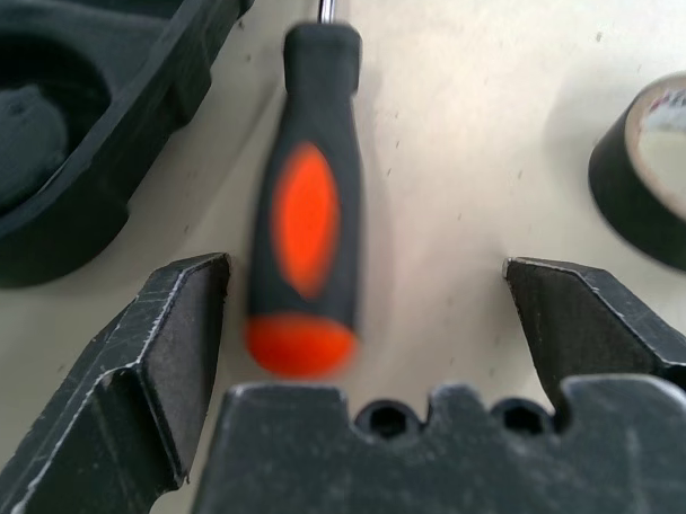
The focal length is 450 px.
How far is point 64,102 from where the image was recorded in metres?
0.103

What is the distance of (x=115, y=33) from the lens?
104 mm

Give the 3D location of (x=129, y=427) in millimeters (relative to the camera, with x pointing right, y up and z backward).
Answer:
(-29, -23, -61)

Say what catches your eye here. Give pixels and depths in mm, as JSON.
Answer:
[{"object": "loose screwdriver", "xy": [305, 202], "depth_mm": 99}]

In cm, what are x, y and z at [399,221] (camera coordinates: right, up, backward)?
(1.5, 0.9, -11.4)

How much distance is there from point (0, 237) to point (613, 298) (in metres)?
0.104

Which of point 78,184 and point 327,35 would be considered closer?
point 78,184

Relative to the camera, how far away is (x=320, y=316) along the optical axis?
0.306ft

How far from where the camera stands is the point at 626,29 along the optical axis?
0.140m

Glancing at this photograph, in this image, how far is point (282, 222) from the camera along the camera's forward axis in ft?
0.318

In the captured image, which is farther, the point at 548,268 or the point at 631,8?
the point at 631,8

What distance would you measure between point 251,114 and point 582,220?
0.094 meters

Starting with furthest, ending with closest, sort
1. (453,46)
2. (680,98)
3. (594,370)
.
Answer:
(453,46)
(680,98)
(594,370)

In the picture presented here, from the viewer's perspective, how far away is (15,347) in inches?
3.71

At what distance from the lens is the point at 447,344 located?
0.336ft

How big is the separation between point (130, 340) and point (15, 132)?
2.78 inches

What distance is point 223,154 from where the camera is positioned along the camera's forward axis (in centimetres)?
12.1

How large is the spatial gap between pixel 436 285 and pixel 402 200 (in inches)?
0.96
